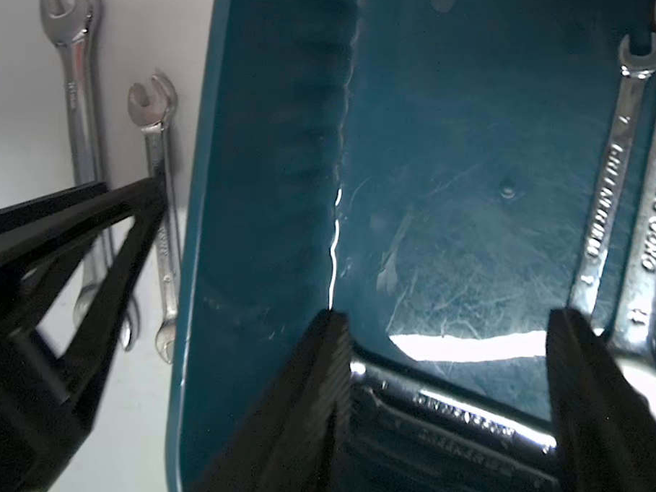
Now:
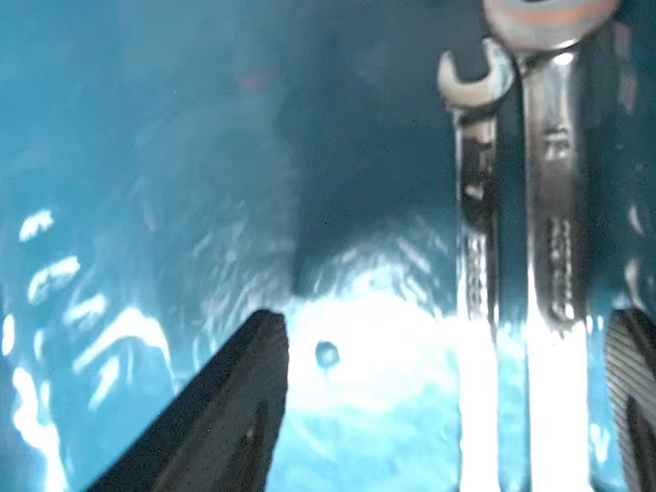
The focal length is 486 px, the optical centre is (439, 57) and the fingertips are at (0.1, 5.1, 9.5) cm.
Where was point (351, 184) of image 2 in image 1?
[551, 95]
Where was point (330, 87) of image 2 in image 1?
[556, 43]
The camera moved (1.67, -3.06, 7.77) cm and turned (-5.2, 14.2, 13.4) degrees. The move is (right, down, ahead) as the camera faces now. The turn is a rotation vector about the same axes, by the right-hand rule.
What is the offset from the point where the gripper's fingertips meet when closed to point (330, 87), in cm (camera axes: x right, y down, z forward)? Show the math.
Same point in image 1: (556, 43)
Lens distortion: small
Without the rotation = (556, 43) rotated by (5.2, -14.2, -13.4) degrees = (423, -13)
Disparity in y = -13 - 87 = -100 px
Pixels from centre = -13 - 57 = -70 px
Depth = (focal length * move down - pixels from centre * move ahead) / disparity = (486 * (-3.06) - (-70) * 7.77) / (-100) = (-1487.16 - (-543.9)) / (-100) = -943.26 / (-100) = 9.4 cm
Right of the camera = (x - centre x) * depth / focal length = (330 - 439) * 9.4 / 486 = -2.1 cm
Down from the camera = (y - centre y) * depth / focal length = (87 - 57) * 9.4 / 486 = 0.6 cm
From the fingertips = (right, down, depth) - fingertips = (-2.1, 0.6, 9.4) - (0.1, 5.1, 9.5) = (-2.2, -4.5, -0.1) cm
If I closed now, would that point be between the fingertips? no
